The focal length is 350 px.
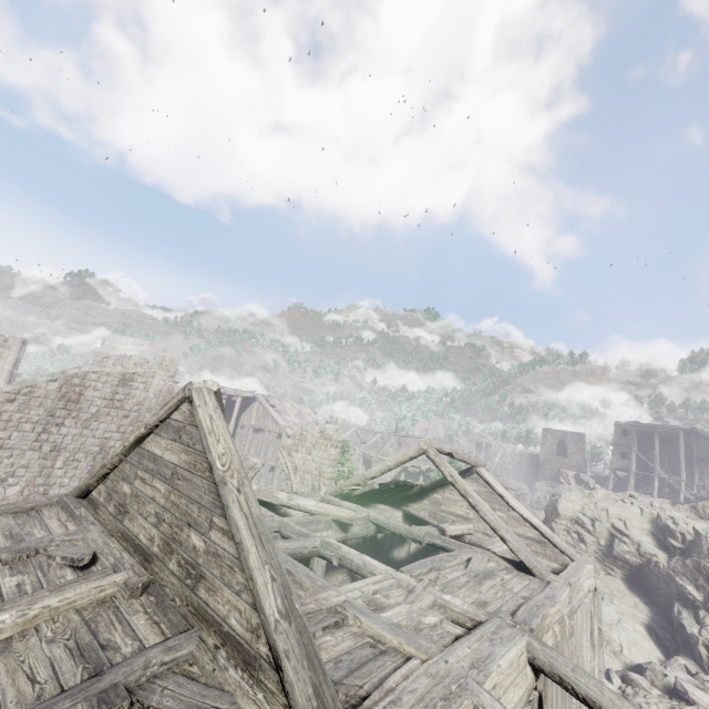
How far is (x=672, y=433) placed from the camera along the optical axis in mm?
39219

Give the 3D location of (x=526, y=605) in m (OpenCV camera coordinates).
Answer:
(3.69, 5.37, 7.59)

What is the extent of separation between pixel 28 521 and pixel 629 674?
67.1ft

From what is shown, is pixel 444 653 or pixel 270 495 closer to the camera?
pixel 444 653

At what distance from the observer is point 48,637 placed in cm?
436

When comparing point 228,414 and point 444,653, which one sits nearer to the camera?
point 444,653

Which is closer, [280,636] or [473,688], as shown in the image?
[280,636]

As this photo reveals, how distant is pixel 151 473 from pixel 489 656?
6.39 metres

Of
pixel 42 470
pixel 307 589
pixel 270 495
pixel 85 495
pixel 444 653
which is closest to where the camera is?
pixel 444 653

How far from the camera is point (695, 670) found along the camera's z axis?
1430 centimetres

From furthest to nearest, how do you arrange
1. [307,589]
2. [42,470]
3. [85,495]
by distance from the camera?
[42,470] → [85,495] → [307,589]

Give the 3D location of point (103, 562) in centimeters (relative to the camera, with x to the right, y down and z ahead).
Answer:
(-419, 347, 593)

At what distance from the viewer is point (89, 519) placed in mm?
7348

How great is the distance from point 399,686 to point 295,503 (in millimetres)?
8178

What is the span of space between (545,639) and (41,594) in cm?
887

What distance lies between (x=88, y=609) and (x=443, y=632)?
216 inches

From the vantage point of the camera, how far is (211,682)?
3979 mm

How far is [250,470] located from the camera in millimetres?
19188

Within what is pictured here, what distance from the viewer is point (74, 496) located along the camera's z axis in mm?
8484

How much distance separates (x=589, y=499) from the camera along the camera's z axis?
22844mm

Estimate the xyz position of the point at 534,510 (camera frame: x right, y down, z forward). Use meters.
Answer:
(22.57, 19.51, 44.44)

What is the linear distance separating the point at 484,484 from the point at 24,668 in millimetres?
15694

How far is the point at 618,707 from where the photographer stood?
17.1 feet
